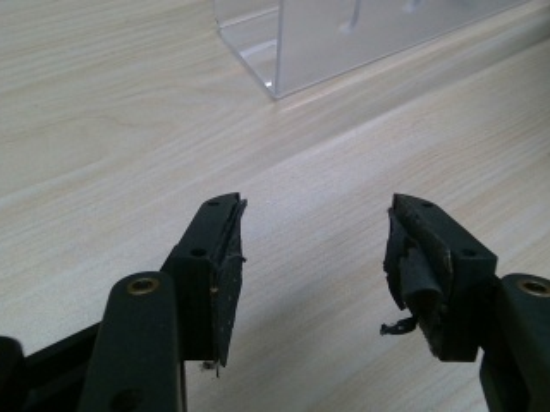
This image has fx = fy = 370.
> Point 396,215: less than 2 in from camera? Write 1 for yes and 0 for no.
0
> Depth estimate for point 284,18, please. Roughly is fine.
about 6 in
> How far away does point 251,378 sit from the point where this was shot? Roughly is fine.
about 5 in
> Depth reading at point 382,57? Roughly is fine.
about 8 in
